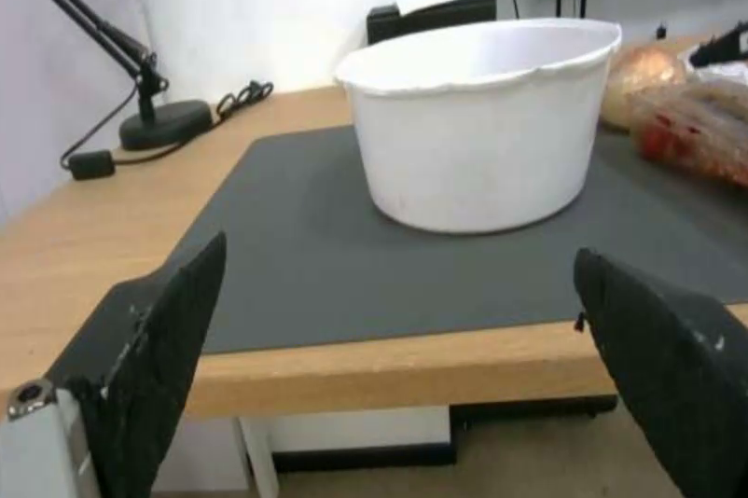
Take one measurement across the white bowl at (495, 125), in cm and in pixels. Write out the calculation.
Actual span: about 18.4 cm
Edge pixels: (360, 148), (599, 108)
Span in the image = sqrt((599 - 360)^2 + (148 - 108)^2) = 242 px
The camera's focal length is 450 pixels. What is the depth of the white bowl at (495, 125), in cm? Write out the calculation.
Depth = focal length * actual span / span in the image = 450 * 18.4 / 242 = 34.2 cm
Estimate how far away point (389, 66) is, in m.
0.489
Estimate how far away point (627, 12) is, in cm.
286.3
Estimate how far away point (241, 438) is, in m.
1.198
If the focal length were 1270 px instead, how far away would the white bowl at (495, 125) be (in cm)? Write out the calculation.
Depth = focal length * actual span / span in the image = 1270 * 18.4 / 242 = 96.6 cm
